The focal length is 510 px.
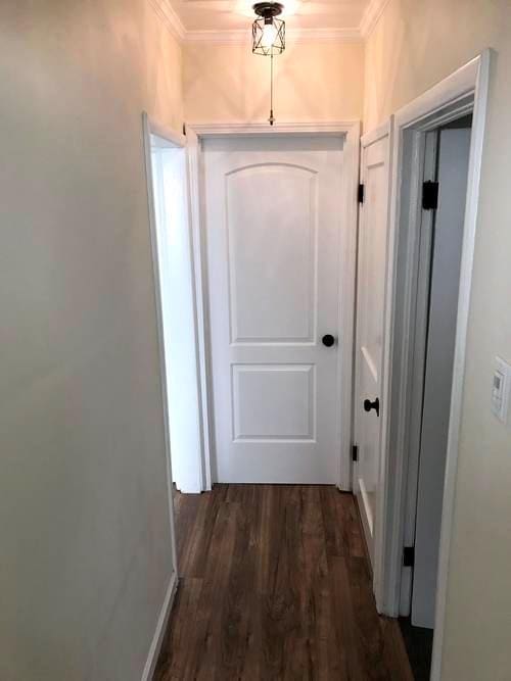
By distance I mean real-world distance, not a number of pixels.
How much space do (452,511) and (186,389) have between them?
6.20ft

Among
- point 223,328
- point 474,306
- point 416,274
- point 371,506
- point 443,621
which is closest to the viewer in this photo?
point 474,306

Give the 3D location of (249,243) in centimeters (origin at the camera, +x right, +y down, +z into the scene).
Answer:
(-3, -54, 285)

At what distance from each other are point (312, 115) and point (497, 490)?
2.16 meters

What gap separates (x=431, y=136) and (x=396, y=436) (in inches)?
43.0

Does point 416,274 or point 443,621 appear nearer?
point 443,621

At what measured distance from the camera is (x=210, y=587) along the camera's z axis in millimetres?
2395

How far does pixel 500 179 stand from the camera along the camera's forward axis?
101 centimetres

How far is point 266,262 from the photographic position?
287 centimetres

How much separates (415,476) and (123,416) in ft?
3.78

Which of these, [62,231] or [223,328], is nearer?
[62,231]

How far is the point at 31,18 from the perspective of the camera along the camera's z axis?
1.00 metres

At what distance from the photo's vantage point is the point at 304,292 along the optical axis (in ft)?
9.52

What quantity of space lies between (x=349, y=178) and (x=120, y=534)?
2.03 m

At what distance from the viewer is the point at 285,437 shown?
10.3 feet

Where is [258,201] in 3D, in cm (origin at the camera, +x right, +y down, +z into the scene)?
(1, -77, 280)

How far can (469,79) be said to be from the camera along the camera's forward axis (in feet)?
3.69

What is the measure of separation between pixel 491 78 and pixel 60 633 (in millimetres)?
1506

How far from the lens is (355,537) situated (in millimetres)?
2713

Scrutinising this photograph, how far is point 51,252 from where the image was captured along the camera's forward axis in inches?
43.3

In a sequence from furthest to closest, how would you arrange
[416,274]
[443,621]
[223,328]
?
[223,328] → [416,274] → [443,621]

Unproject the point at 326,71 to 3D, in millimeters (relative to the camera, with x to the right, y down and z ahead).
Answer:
(357, -1352, 2559)

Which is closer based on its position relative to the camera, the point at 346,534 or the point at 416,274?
the point at 416,274
